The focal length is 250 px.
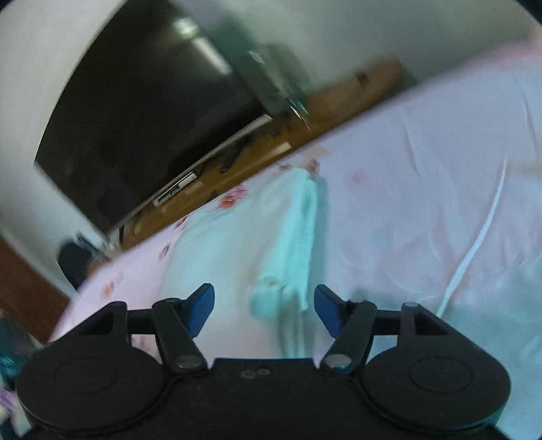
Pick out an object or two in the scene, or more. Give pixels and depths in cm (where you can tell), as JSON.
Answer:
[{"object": "small garment", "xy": [244, 243]}, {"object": "pink bed sheet", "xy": [423, 189], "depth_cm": 18.6}, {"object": "dark television", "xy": [142, 111], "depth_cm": 76.8}, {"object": "wooden TV bench", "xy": [257, 166]}]

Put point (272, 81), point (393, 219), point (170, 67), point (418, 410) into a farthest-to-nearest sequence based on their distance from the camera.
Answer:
point (272, 81)
point (170, 67)
point (393, 219)
point (418, 410)

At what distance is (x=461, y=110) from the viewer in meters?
0.210

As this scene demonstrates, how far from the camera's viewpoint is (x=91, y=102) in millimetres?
729

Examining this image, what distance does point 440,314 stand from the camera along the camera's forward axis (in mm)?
118

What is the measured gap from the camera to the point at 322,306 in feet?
0.382

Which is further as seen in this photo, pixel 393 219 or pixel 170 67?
pixel 170 67

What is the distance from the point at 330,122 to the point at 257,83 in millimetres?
344

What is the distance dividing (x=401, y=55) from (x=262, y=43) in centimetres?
56.0

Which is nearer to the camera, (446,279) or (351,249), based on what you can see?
(446,279)

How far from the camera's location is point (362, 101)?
592mm

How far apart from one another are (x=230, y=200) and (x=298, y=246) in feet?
0.706

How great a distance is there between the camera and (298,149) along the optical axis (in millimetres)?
650

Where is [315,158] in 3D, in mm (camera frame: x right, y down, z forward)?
(68, -103, 335)

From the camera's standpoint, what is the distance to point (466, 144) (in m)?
0.180

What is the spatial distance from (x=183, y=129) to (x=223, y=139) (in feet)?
0.508

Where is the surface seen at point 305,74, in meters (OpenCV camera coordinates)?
(0.156, -0.629, 0.853)

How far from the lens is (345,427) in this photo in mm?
36
